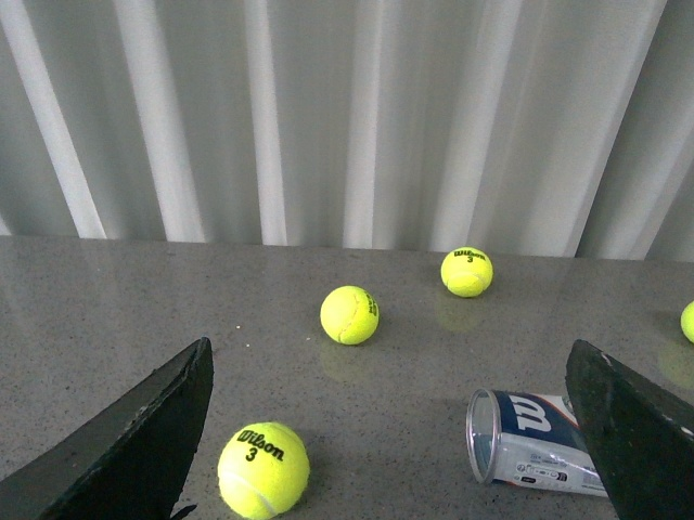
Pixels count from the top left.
[INFO] the surface at (526, 377) distance from viewpoint: 48 cm
[INFO] depth reading for the surface at (503, 270): 68 cm
[INFO] farther from lens, the surface at (495, 256) or the surface at (586, 356): The surface at (495, 256)
[INFO] depth of the surface at (155, 449): 8 cm
[INFO] point-to-point distance the surface at (586, 356)–the surface at (526, 377): 43 cm
[INFO] lens-to-surface at (385, 242) distance: 72 cm
[INFO] camera range to the surface at (35, 215): 71 cm
